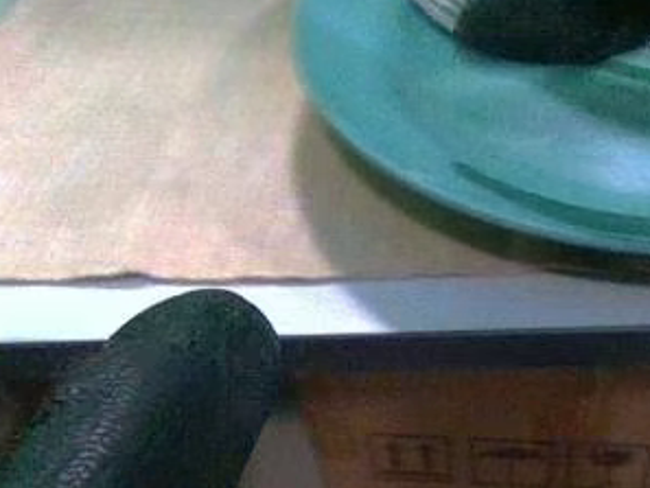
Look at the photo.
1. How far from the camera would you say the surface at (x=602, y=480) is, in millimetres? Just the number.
497
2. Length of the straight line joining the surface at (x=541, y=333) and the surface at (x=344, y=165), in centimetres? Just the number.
8.7
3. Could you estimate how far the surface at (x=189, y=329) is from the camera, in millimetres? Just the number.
88
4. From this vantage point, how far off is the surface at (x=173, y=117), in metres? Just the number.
0.307
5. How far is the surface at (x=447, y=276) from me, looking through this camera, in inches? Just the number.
9.3
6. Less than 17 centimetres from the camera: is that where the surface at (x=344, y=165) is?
No.
